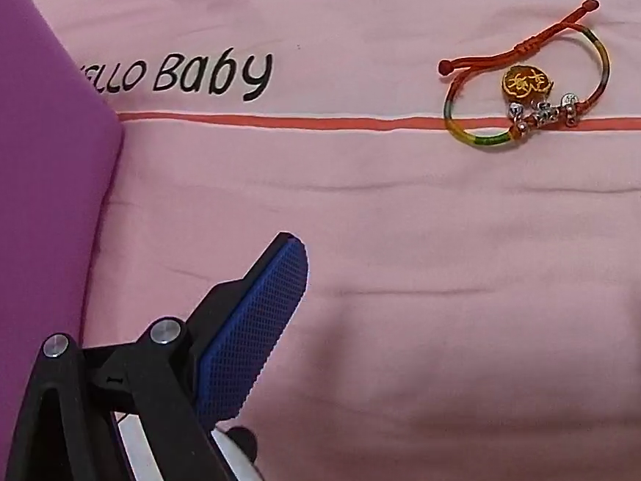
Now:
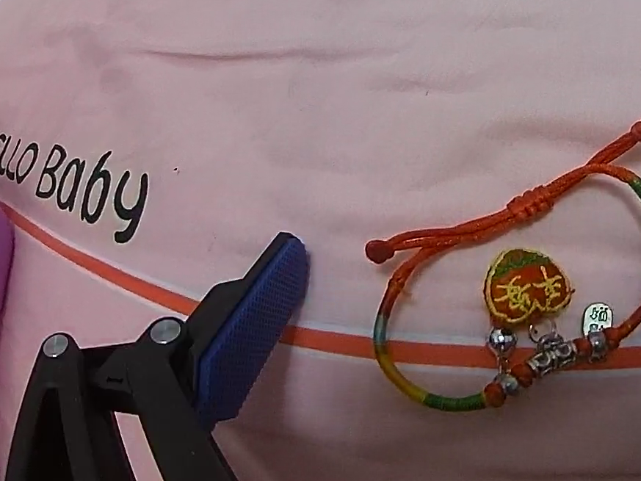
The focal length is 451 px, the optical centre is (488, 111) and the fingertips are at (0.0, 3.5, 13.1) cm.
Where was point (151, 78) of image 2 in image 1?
[261, 0]
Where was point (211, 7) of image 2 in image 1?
out of view
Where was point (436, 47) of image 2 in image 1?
out of view
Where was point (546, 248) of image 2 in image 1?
[537, 65]
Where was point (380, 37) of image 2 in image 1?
out of view
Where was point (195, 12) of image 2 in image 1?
out of view
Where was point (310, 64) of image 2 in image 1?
out of view
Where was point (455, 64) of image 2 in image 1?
out of view
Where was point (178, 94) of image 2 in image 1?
[288, 7]
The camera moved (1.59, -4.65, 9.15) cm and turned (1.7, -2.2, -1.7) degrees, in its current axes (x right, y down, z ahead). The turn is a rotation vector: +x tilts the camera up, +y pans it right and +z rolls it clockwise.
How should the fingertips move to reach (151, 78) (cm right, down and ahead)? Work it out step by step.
Same point in image 1: (261, 0)
Lens distortion: too large to triangulate
Estimated depth ≈ 14.6 cm
Right of the camera ≈ -13.8 cm
Down from the camera ≈ -1.3 cm
From the fingertips = (right, down, depth) - fingertips = (-13.8, -1.3, 14.6) - (0.0, 3.5, 13.1) = (-13.8, -4.8, 1.5) cm
Would closing now pinch that exact spot? no
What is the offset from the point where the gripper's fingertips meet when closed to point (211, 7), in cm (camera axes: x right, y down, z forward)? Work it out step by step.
Same point in image 1: out of view, so can't triangulate
Estimated depth ≈ 16.8 cm
Right of the camera ≈ -12.2 cm
Down from the camera ≈ -4.6 cm
From the fingertips = (right, down, depth) - fingertips = (-12.2, -4.6, 16.8) - (0.0, 3.5, 13.1) = (-12.2, -8.1, 3.7) cm
Would closing now pinch that exact spot? no
